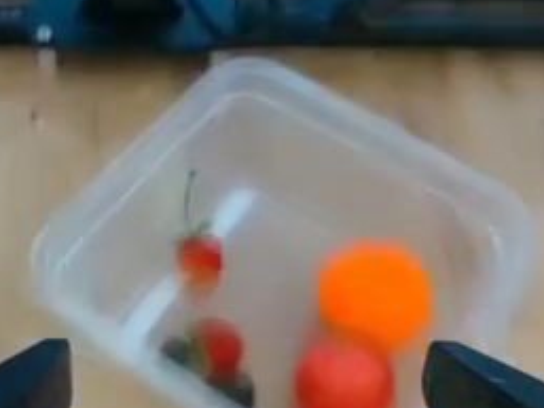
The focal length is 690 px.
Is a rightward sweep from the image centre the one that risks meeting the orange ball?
yes
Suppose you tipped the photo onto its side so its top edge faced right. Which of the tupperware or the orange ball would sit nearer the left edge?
the orange ball
